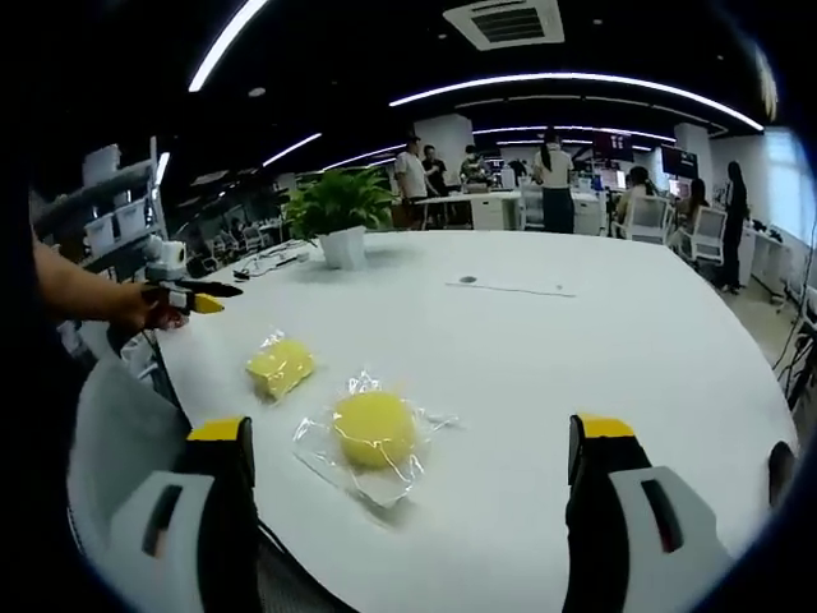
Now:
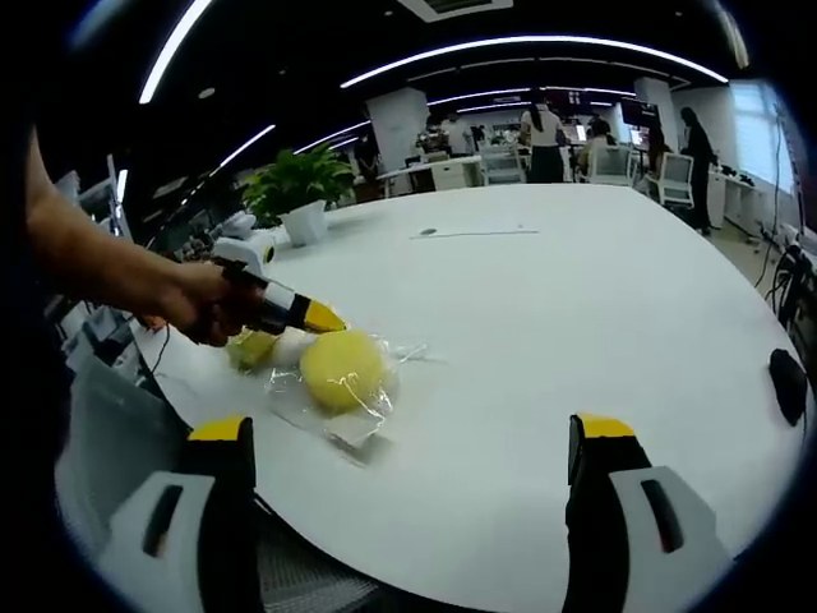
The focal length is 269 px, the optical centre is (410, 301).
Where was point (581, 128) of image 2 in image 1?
[621, 174]
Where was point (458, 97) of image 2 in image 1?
[503, 129]
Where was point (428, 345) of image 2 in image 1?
[461, 414]
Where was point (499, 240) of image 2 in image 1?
[539, 302]
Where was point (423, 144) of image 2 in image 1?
[464, 174]
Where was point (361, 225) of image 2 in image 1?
[399, 258]
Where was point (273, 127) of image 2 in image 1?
[319, 135]
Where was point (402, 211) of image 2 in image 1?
[441, 249]
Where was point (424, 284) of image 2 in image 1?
[462, 342]
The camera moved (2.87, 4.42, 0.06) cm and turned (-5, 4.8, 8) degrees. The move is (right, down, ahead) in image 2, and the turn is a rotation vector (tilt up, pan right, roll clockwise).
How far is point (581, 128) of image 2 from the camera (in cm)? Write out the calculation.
Match in image 1: (621, 174)
Lens distortion: too large to triangulate
Depth by eye ~ 216.4 cm
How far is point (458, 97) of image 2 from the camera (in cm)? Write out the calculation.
Match in image 1: (503, 129)
Lens distortion: too large to triangulate
Depth by eye ~ 440.7 cm
